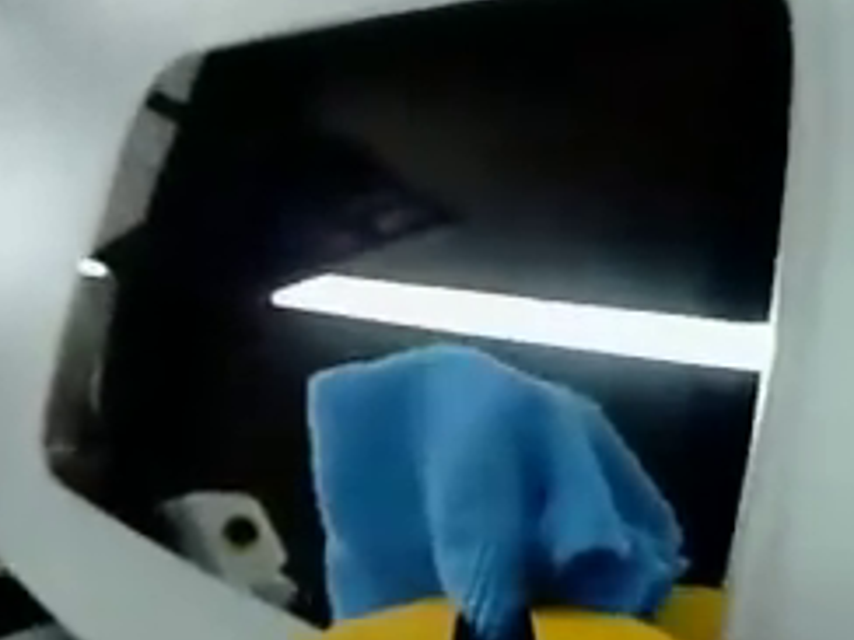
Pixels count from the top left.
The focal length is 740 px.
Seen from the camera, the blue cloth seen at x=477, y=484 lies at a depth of 10.9 cm.
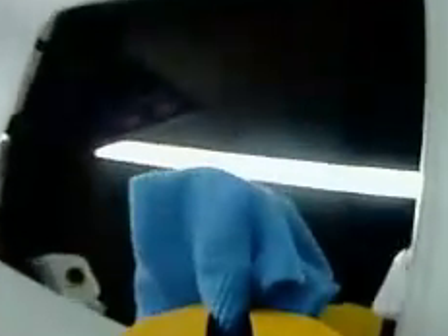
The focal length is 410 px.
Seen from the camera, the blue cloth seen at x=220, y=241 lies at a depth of 10.9 cm.
